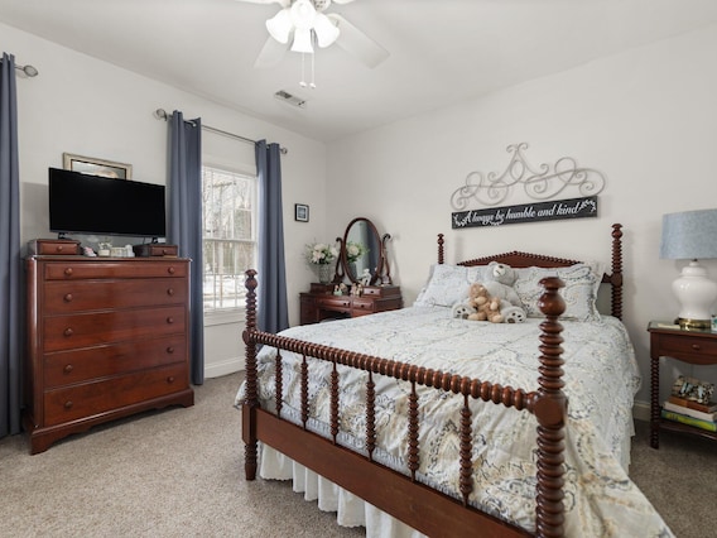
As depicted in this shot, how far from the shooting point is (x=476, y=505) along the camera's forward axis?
1.19 m

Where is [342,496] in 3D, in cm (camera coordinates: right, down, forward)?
(-7, 96, 159)

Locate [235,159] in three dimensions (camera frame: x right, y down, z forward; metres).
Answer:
(-1.29, -1.14, 3.92)

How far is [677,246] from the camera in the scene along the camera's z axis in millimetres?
2311

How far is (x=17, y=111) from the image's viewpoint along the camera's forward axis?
8.29ft

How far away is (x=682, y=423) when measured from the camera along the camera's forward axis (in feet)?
7.57

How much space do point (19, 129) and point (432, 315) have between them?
3.18 m

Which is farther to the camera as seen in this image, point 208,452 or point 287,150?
point 287,150

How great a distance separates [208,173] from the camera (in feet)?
12.4

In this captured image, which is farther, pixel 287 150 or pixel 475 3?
pixel 287 150

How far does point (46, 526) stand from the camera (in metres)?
1.64

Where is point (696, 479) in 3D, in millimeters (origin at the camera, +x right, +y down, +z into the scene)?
(1791, 1116, 2004)

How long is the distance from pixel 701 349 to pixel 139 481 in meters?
3.23

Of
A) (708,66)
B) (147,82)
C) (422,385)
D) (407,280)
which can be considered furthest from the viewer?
(407,280)

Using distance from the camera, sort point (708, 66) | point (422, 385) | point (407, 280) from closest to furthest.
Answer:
point (422, 385) < point (708, 66) < point (407, 280)

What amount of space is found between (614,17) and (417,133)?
74.9 inches

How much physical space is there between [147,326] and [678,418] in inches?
141

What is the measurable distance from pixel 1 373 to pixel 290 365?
6.74 ft

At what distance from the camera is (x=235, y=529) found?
1.63 meters

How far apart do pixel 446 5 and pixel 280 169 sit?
2.47 m

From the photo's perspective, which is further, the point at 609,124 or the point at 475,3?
the point at 609,124

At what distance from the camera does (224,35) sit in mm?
2631

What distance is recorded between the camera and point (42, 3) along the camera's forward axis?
233 centimetres
